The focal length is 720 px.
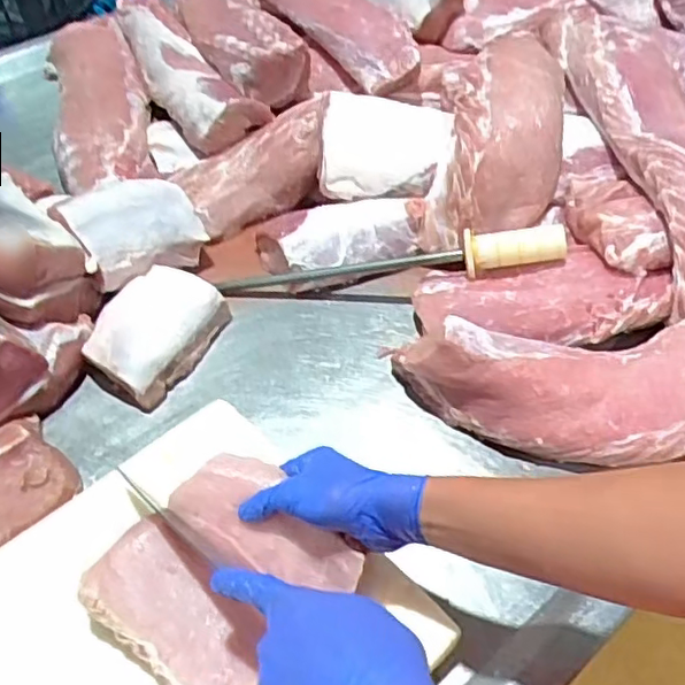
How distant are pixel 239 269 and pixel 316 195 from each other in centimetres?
13.6

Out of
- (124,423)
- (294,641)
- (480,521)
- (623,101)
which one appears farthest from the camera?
(623,101)

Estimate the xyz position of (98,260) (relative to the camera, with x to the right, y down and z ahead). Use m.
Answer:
(-0.254, -0.086, 0.745)

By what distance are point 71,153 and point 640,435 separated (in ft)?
2.401

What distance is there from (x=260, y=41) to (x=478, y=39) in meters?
0.287

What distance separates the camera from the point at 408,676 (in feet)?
1.115

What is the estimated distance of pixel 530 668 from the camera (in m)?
0.519

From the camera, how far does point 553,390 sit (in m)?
0.637

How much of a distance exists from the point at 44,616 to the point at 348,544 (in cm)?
24.3

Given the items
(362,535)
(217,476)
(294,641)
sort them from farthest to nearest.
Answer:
(217,476) → (362,535) → (294,641)

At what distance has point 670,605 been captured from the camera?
0.388m

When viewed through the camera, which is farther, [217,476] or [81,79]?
[81,79]

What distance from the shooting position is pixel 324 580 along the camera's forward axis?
20.43 inches

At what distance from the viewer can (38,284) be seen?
0.704 meters

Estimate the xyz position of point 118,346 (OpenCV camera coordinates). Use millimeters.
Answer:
(-220, 4, 702)

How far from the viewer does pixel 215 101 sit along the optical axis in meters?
0.889

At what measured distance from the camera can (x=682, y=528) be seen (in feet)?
1.250

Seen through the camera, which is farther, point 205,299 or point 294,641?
point 205,299

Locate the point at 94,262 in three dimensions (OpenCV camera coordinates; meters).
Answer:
(-0.256, -0.083, 0.740)

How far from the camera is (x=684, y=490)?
1.279ft

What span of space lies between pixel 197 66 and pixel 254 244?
28.5 cm

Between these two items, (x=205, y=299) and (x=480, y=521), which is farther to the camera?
(x=205, y=299)

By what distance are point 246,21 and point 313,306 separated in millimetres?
423
